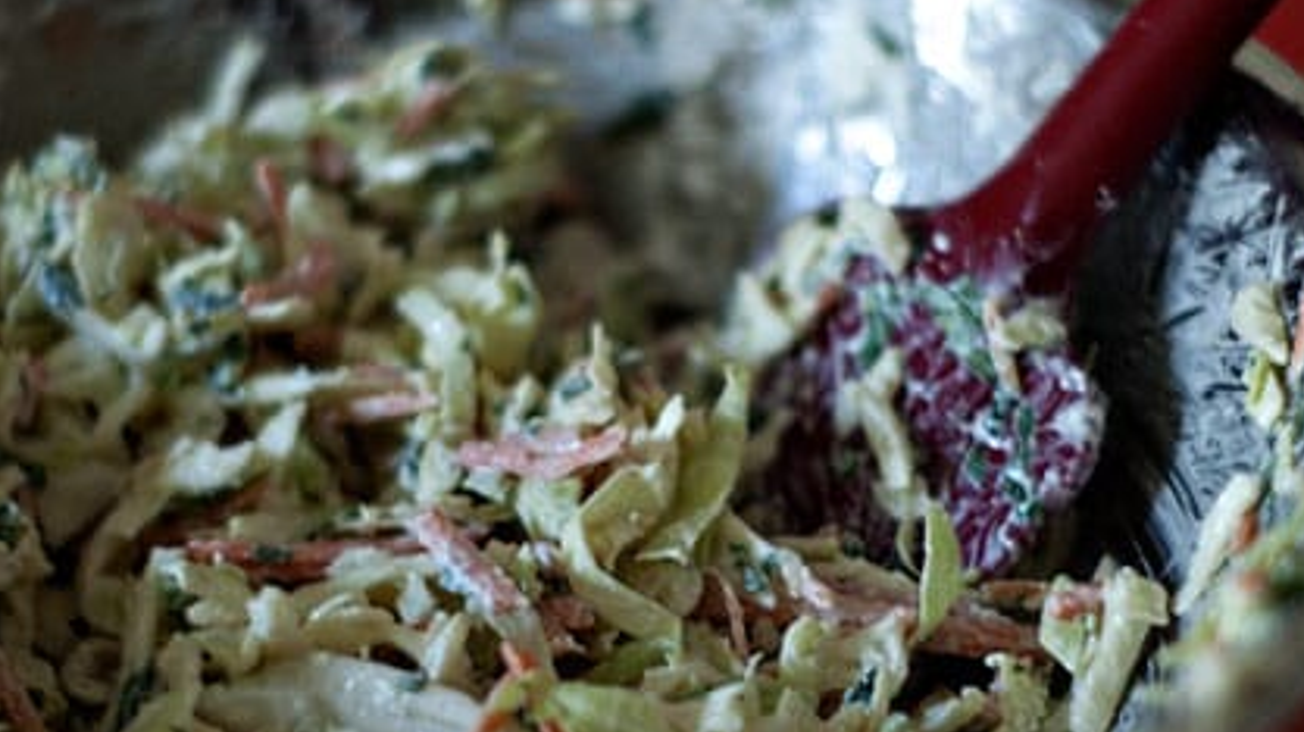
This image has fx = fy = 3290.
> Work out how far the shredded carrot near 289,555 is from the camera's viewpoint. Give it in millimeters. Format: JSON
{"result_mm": 485}
